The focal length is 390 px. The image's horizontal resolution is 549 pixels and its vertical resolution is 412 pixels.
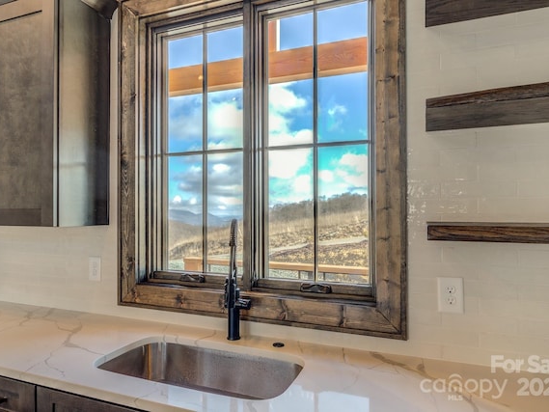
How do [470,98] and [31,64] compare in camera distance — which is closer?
[470,98]

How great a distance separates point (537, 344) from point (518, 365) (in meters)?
0.09

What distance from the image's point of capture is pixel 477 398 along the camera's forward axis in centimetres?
105

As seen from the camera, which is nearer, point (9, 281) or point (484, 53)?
point (484, 53)

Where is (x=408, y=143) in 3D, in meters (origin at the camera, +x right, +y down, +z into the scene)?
(0.47, -0.22, 1.37)

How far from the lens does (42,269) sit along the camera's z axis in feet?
6.75

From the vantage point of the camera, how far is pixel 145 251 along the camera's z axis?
6.21 ft

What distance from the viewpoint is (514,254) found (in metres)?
1.24

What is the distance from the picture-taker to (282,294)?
62.9 inches

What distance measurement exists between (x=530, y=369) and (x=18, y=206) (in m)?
2.02

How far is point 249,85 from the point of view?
167cm

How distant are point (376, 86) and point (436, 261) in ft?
2.13

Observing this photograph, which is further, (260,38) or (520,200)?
(260,38)

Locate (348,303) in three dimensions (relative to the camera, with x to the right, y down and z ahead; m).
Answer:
(0.27, 0.36, 1.45)

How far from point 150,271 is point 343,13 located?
1.44m

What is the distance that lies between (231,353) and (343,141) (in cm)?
92

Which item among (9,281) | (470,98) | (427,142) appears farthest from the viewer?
(9,281)

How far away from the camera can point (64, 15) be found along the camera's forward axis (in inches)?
66.0

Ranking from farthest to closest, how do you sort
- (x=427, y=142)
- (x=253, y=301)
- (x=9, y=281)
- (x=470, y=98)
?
(x=9, y=281) > (x=253, y=301) > (x=427, y=142) > (x=470, y=98)

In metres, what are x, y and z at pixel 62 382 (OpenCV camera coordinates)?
(-0.62, 0.52, 1.16)

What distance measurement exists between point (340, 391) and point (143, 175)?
130 centimetres

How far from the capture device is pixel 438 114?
1.19 m

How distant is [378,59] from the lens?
1404 millimetres
